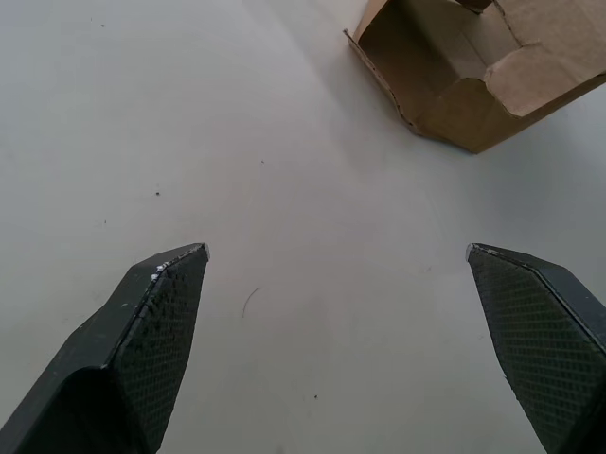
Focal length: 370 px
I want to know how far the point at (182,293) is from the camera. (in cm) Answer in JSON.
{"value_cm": 8.0}
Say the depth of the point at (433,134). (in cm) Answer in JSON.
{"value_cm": 19.4}
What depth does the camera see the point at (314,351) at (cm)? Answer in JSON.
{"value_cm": 12.4}
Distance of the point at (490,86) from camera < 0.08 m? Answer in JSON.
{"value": false}
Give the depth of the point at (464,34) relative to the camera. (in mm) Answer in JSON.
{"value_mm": 227}
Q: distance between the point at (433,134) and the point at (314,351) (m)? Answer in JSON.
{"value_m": 0.130}
